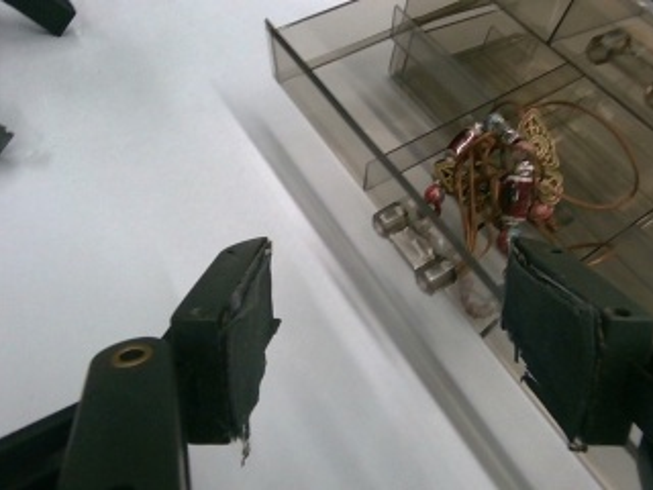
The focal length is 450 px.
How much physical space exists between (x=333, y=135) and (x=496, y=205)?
0.069 metres

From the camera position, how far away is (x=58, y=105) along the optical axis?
9.17 inches

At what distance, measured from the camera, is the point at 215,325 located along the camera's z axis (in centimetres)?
6.8

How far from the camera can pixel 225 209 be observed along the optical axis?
0.206 metres

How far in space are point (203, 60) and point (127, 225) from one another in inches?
4.58

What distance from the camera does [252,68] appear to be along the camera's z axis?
0.257 m

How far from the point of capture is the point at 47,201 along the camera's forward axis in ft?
0.664

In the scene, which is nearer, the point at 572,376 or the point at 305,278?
the point at 572,376

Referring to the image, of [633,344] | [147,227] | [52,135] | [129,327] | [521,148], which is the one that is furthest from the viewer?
[52,135]

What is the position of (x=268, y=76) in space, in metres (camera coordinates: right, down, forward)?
(-0.033, -0.096, 0.255)

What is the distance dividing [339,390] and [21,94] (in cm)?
22.0

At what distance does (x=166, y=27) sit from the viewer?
0.272 metres

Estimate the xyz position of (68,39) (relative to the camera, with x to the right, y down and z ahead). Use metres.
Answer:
(-0.147, -0.117, 0.260)

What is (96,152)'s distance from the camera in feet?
0.716

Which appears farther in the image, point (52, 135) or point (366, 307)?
point (52, 135)

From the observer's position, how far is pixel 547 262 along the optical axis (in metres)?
0.085

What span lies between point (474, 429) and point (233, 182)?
0.149m
